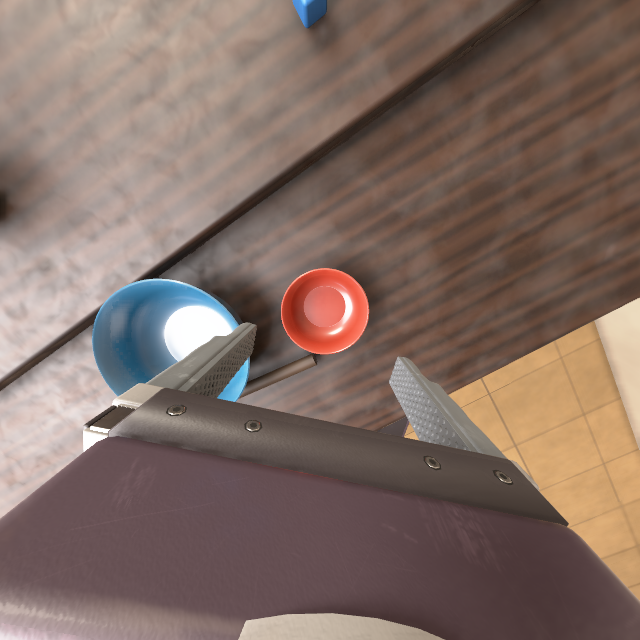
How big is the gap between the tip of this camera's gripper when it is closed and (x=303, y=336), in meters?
0.09

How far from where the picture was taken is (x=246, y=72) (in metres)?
0.20

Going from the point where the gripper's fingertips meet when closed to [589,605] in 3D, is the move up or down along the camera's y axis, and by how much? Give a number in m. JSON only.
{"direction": "down", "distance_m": 0.022}

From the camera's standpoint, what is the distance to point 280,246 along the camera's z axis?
27.1 cm

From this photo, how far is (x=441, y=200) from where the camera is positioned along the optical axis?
25.8 centimetres

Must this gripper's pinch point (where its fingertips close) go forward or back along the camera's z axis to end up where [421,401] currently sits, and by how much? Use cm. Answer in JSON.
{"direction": "back", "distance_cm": 4.9}

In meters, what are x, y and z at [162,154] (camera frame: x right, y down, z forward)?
(-0.149, -0.157, 0.222)

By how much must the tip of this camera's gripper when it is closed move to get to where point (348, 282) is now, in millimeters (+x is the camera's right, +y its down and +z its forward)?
(28, -68, 73)

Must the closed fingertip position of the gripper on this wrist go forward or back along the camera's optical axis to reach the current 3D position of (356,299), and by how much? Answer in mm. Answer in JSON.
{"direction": "forward", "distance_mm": 85}

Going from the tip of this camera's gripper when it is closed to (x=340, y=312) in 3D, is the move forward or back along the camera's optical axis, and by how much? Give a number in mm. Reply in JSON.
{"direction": "forward", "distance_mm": 100}

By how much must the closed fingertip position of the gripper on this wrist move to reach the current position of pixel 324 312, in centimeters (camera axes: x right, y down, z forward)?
(0.2, -3.6, 10.0)

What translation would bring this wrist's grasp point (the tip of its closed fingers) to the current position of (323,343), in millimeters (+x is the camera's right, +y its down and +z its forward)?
(0, 1, 92)

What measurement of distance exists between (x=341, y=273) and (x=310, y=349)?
0.293ft

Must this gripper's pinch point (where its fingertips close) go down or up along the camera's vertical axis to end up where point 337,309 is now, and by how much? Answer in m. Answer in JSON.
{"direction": "up", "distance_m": 0.040}

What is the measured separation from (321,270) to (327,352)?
0.295 ft

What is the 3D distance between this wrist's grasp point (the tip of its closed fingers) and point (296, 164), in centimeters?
18.3

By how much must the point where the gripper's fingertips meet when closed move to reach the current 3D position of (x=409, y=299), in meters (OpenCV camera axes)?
(0.105, -0.052, 0.102)

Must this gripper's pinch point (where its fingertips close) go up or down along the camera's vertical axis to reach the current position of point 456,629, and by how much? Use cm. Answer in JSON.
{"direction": "down", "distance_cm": 1.7}

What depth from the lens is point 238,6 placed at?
0.19m

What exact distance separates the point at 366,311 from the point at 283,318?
3.51 inches
